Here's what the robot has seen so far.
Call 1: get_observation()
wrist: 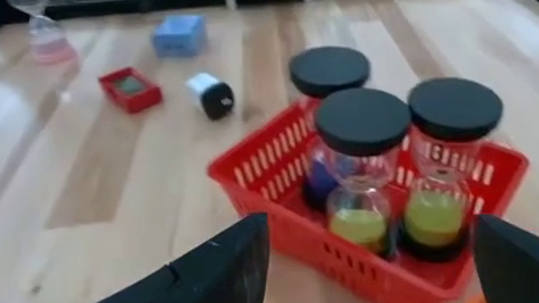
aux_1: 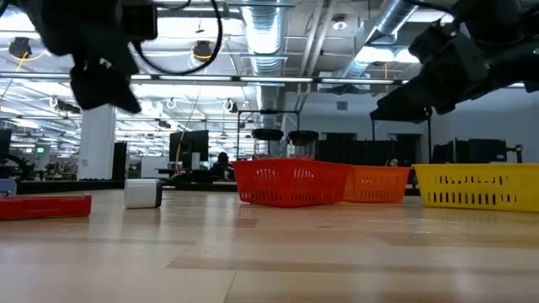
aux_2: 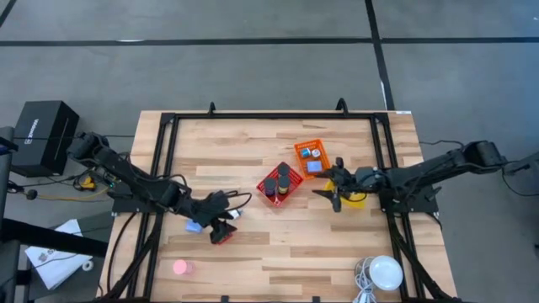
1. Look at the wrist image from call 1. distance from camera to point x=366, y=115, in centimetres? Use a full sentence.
Point x=366, y=115 sits 20.0 cm from the camera.
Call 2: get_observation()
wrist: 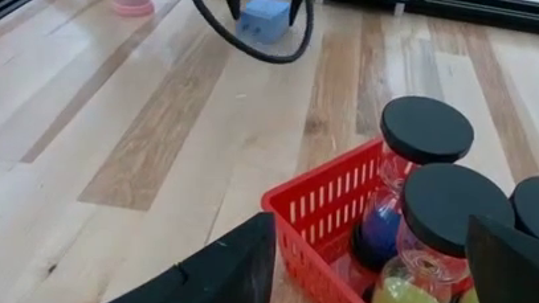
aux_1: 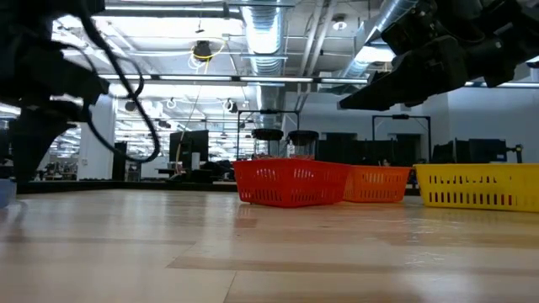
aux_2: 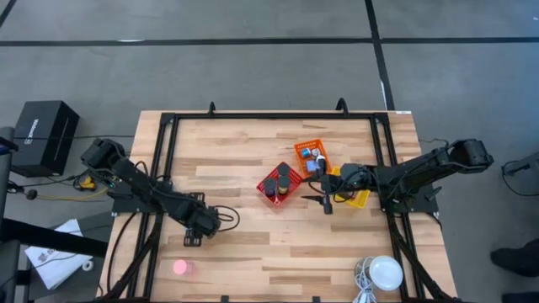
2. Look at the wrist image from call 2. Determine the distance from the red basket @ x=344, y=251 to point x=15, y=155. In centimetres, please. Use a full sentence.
A string stretched from the red basket @ x=344, y=251 to point x=15, y=155 would measure 23.5 cm.
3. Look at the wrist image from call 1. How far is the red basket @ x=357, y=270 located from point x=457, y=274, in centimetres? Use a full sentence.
The real-world distance between the red basket @ x=357, y=270 and point x=457, y=274 is approximately 7.1 cm.
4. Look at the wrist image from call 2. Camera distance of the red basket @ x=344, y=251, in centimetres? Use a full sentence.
As far as I can tell, the red basket @ x=344, y=251 is 26.9 cm from the camera.
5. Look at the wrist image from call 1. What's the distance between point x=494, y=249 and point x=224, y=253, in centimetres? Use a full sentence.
Between point x=494, y=249 and point x=224, y=253, the distance is 5.7 cm.
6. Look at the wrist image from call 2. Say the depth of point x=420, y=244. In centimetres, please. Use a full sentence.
The image puts point x=420, y=244 at a depth of 16.6 cm.
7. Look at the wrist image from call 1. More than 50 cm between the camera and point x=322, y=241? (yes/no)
No.
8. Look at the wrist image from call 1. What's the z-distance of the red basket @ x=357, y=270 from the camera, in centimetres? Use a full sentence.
The red basket @ x=357, y=270 is at a depth of 20.9 cm.
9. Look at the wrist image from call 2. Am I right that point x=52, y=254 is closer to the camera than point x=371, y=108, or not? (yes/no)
Yes.
